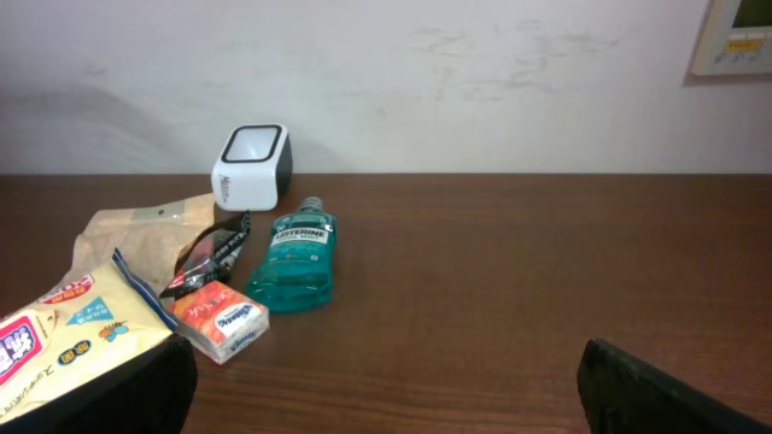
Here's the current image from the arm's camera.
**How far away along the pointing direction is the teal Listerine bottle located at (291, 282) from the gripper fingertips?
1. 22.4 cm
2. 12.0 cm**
1.

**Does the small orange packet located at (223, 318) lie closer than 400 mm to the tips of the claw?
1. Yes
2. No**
1.

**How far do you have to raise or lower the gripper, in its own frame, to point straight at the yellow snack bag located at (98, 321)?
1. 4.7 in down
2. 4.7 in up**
1.

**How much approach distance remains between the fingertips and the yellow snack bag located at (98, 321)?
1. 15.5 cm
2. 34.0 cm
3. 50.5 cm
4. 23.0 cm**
1.

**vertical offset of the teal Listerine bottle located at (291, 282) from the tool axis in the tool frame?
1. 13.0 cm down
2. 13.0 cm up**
1.

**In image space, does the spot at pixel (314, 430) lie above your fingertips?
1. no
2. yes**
1.

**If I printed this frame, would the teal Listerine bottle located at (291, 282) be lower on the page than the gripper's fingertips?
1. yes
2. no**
2.

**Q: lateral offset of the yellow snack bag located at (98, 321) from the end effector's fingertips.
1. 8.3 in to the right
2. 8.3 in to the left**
2.

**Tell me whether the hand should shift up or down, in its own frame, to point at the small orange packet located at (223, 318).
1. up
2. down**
2.

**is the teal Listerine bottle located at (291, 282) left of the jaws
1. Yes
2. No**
1.

